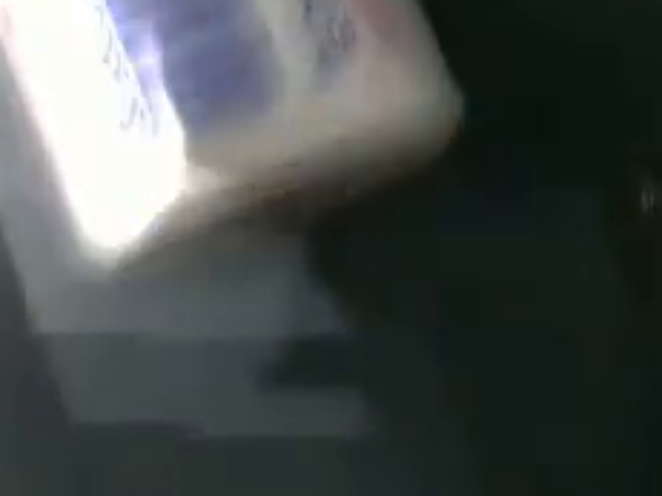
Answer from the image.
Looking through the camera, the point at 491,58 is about 17.2 centimeters away.
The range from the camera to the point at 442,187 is 16.6 centimeters.
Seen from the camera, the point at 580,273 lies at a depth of 17.5 centimeters.
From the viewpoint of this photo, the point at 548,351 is 17.2 centimeters away.
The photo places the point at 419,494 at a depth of 16.2 centimeters.
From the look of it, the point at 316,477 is 15.8 centimeters from the camera.
